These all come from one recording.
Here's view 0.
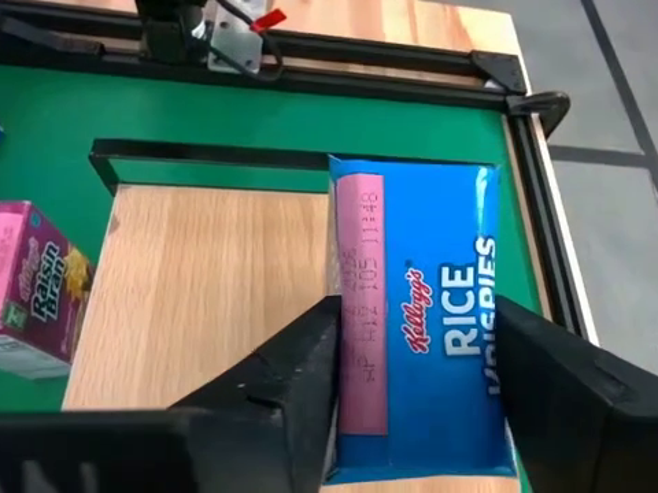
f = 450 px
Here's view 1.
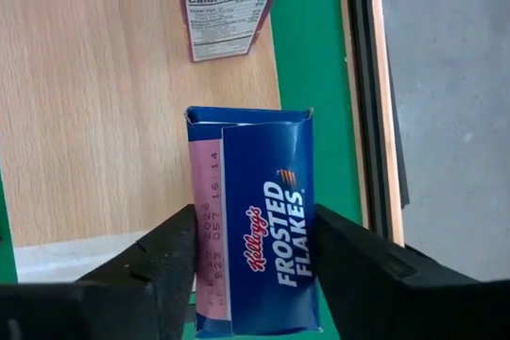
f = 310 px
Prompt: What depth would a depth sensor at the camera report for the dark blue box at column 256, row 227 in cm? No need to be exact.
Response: 9 centimetres.

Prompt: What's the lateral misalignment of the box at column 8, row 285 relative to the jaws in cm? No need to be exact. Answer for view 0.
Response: 20 centimetres left.

